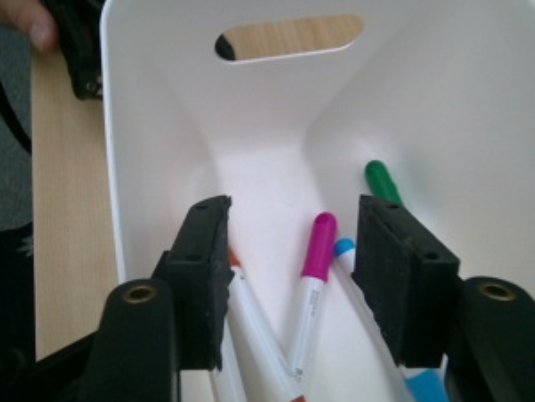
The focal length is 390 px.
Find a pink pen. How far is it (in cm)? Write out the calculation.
Position in the image: (317, 264)
Edges: (293, 372), (328, 213)
Size in the image = √((328 − 293)² + (372 − 213)²) = 163 px
Real size ≈ 10.0 cm
Depth = focal length × real size ÷ size in the image = 390 × 10.0 ÷ 163 = 23.9 cm
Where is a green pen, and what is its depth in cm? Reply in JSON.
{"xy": [379, 182], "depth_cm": 26.7}
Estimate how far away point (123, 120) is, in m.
0.14
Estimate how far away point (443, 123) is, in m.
0.23
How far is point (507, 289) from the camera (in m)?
0.07
